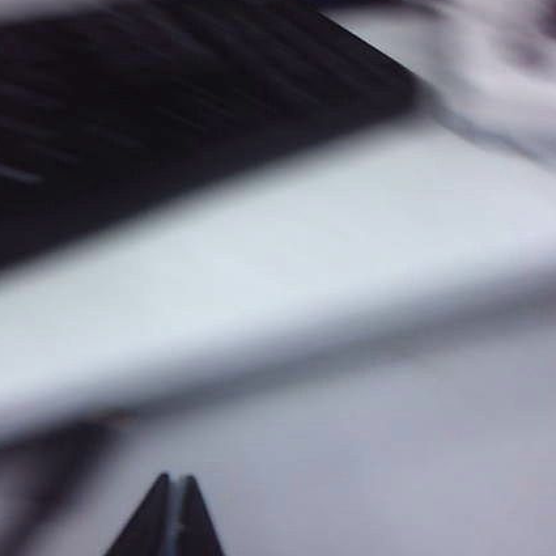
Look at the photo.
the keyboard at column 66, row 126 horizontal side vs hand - left
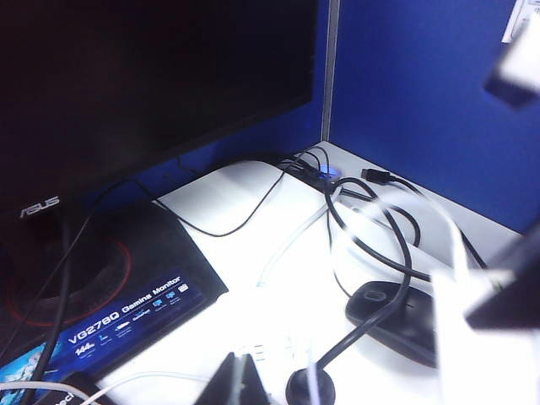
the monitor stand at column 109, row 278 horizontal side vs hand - left
